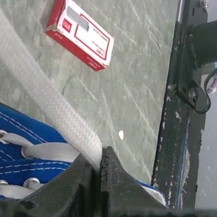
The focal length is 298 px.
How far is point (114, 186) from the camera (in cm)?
9.3
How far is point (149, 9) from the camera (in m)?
0.397
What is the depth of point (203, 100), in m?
0.475
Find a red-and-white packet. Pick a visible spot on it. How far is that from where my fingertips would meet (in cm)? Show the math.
Where the fingertips would meet: pixel (99, 151), depth ≈ 14.9 cm
Red-and-white packet: pixel (79, 33), depth ≈ 26.9 cm
Ahead = object depth − fingertip depth = 26.9 − 14.9 = 12.0 cm
Right of the fingertips ≈ -2.3 cm
Down from the fingertips ≈ -9.3 cm
Total distance = √(ahead² + right² + down²) = √(12.0² + (-2.3)² + (-9.3)²) = 15.4 cm
